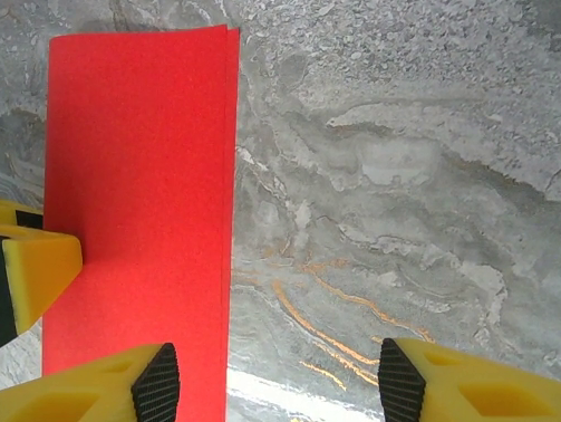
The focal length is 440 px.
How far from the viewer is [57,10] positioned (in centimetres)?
20.8

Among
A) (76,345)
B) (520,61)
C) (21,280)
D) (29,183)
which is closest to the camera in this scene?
(520,61)

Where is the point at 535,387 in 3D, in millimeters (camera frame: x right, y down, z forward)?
(40, 28, 69)

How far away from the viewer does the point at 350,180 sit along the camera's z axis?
0.483ft

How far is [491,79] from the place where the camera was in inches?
5.03

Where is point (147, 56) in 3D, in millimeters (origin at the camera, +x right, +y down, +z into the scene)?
(-56, -65, 179)

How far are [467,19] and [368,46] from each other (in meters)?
0.031

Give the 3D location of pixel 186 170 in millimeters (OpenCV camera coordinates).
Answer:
(-38, -16, 174)

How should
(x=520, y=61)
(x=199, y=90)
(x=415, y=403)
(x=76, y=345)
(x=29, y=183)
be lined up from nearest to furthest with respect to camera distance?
(x=415, y=403) → (x=520, y=61) → (x=199, y=90) → (x=76, y=345) → (x=29, y=183)

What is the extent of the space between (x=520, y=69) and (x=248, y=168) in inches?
3.69

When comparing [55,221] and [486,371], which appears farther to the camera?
[55,221]

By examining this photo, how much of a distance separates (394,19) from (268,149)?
0.199ft

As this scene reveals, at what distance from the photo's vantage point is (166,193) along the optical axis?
0.177m

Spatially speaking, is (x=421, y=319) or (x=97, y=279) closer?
(x=421, y=319)

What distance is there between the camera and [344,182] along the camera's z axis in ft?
0.486

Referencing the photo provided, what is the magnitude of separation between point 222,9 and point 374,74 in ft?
0.222

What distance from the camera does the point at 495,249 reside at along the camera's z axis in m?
0.129

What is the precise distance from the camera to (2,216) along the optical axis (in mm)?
190

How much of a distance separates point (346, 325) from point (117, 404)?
0.096 meters

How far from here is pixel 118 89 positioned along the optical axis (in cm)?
18.4

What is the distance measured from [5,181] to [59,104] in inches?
2.64

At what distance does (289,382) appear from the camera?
159 mm

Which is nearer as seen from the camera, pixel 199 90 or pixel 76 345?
pixel 199 90
